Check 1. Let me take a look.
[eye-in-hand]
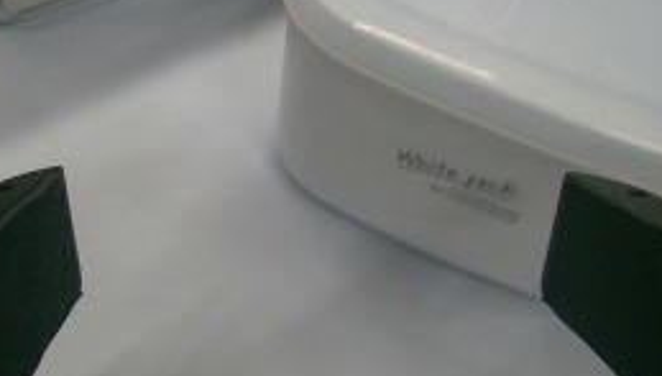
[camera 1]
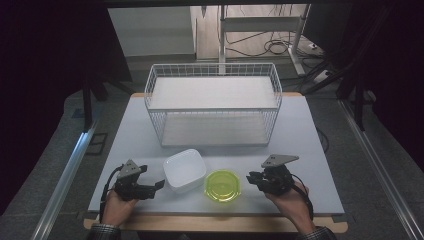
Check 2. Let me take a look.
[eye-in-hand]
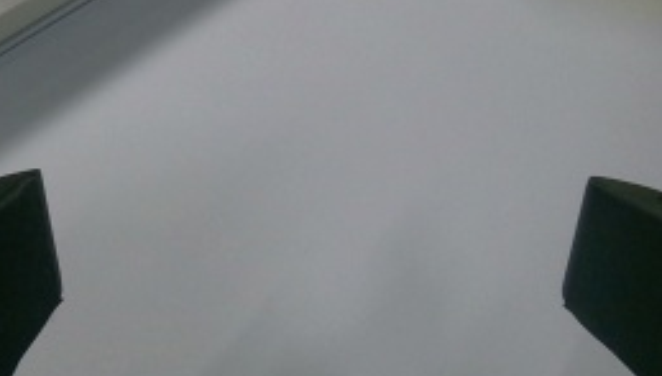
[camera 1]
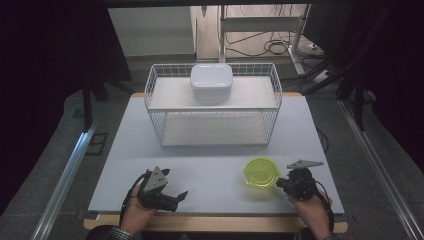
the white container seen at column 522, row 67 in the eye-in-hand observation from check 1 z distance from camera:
111 mm.
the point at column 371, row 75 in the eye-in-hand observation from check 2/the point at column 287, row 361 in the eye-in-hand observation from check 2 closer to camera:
The point at column 287, row 361 in the eye-in-hand observation from check 2.
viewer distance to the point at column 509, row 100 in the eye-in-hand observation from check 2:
203 mm.
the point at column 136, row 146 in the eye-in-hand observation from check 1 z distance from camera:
158 mm.
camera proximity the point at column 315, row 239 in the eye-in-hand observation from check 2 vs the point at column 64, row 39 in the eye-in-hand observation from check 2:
The point at column 315, row 239 in the eye-in-hand observation from check 2.
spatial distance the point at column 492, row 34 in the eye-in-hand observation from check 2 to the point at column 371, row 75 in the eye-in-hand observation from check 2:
53 mm.
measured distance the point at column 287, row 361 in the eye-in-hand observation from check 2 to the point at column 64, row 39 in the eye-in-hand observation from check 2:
159 mm.
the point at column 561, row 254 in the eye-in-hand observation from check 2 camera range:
166 mm.
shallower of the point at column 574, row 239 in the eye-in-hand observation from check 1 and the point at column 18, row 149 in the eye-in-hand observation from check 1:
The point at column 574, row 239 in the eye-in-hand observation from check 1.
